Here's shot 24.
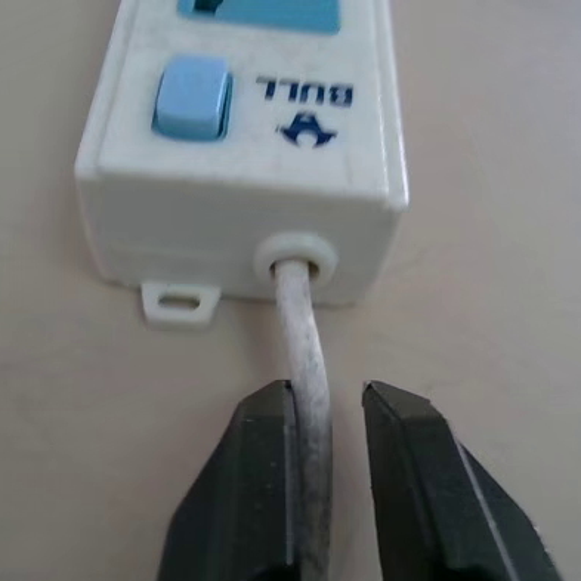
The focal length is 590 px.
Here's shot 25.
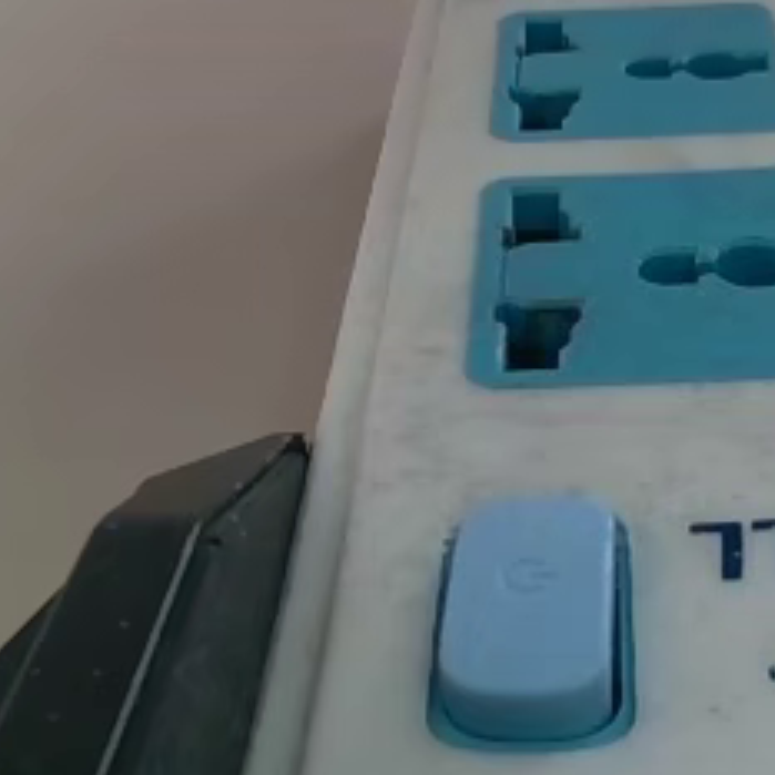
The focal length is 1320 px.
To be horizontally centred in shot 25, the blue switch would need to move left.
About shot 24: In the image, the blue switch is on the left.
